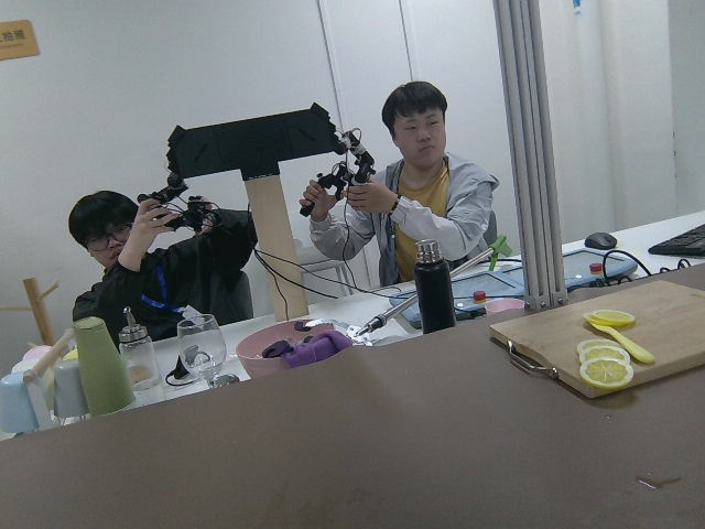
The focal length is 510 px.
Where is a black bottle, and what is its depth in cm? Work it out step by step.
Position in the image: (432, 270)
Edges: (416, 288), (451, 283)
Size in the image = √((451 - 416)² + (288 - 283)²) = 35 px
True size ≈ 6.8 cm
Depth = focal length × true size / size in the image = 510 × 6.8 / 35 = 99.1 cm
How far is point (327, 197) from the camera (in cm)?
147.4
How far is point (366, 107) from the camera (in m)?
2.67
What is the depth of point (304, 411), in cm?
68.4
